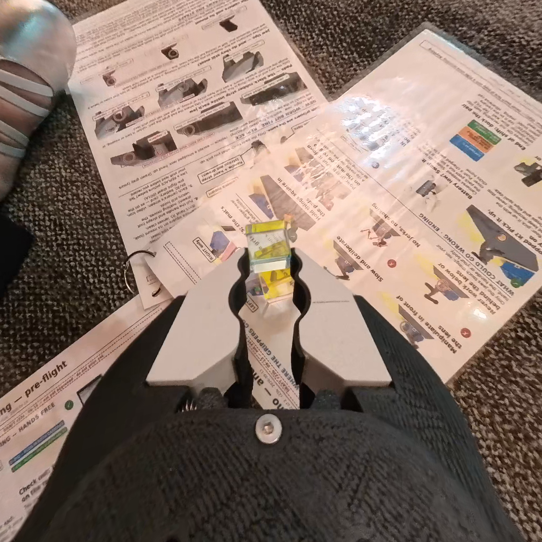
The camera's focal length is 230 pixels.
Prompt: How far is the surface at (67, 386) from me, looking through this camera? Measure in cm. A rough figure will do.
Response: Looks like 22 centimetres.

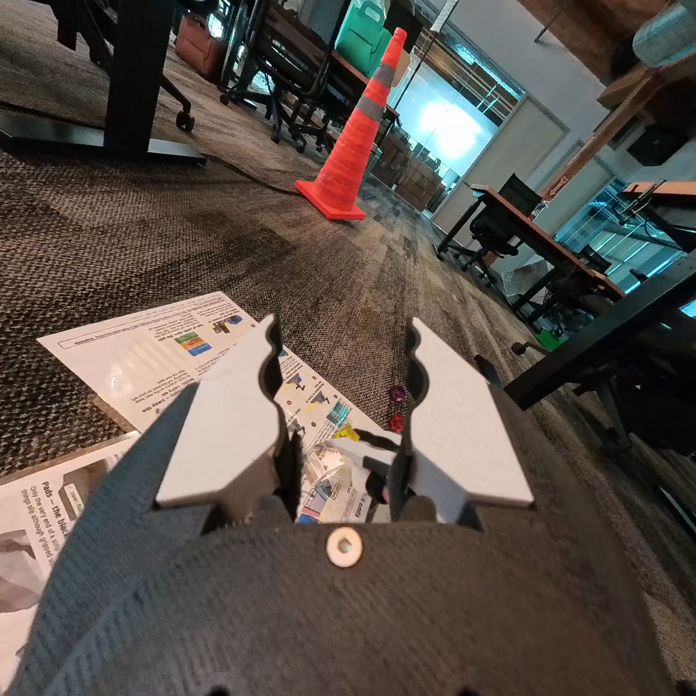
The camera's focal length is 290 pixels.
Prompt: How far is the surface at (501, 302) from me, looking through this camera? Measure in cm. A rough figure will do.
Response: Looks like 301 centimetres.

